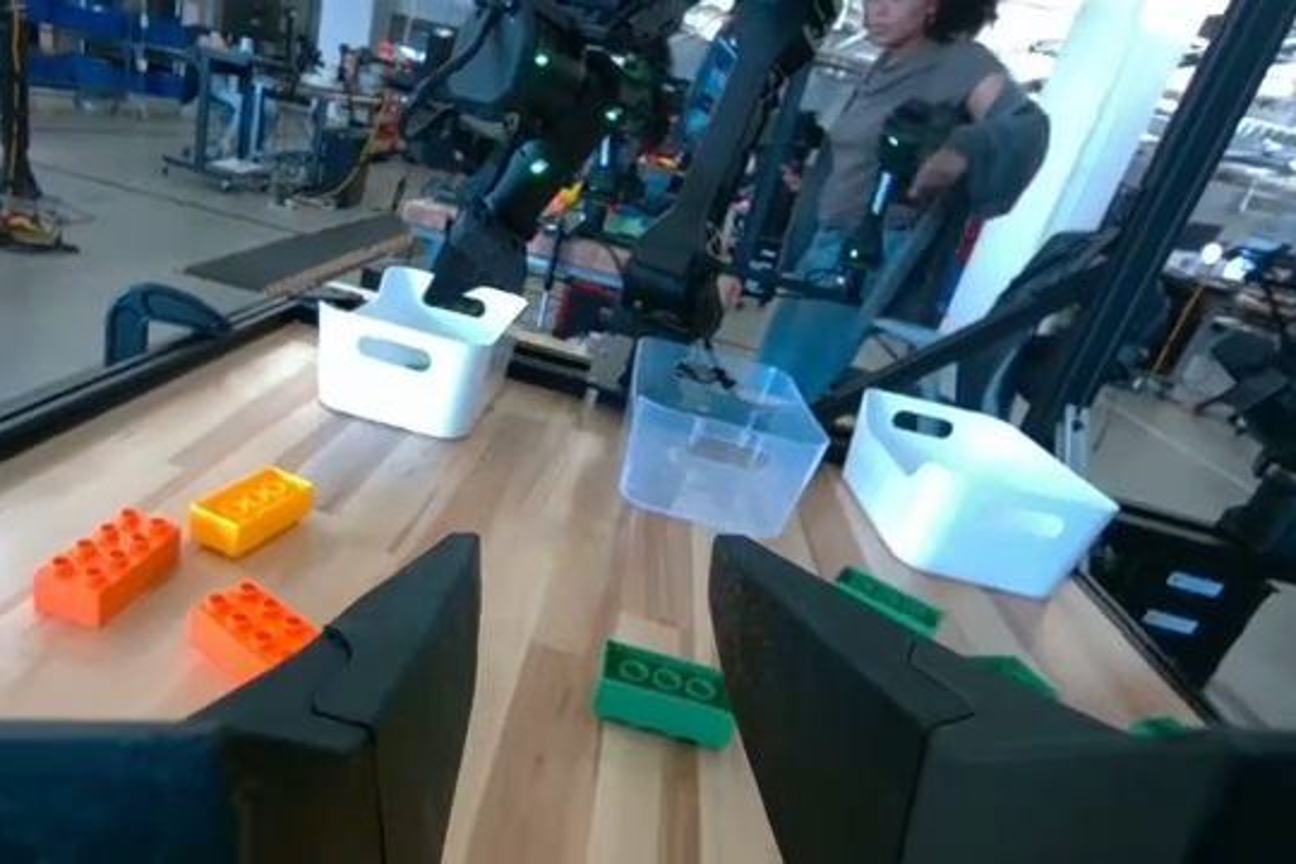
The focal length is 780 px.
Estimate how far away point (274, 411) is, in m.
0.579
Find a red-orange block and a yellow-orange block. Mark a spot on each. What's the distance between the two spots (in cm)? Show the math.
Red-orange block: pixel (114, 565), depth ≈ 35.2 cm
Yellow-orange block: pixel (253, 507), depth ≈ 41.9 cm
Gap across the image ≈ 4.4 cm
Depth gap = 41.9 - 35.2 = 6.7 cm
Straight-line distance = sqrt(gap across the image^2 + depth gap^2) = sqrt(4.4^2 + 6.7^2) = 8.0 cm
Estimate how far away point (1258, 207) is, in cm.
374.6
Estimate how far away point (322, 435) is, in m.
0.563
